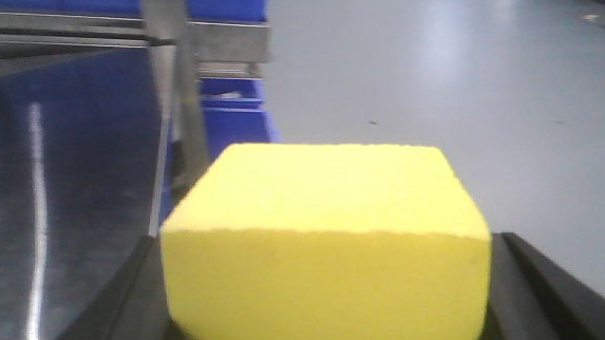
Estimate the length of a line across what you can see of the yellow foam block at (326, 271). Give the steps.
Actual size: about 5.2 cm
Edge pixels: (164, 271), (489, 271)
Size in the image = 489 - 164 = 325 px
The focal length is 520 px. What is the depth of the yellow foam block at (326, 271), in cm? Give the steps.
Distance = focal length * actual size / size in the image = 520 * 5.2 / 325 = 8.3 cm
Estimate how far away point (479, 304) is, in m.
0.086
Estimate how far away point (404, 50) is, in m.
2.644
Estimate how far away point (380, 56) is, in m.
2.547
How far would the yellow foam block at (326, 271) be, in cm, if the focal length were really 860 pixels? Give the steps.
Distance = focal length * actual size / size in the image = 860 * 5.2 / 325 = 13.8 cm
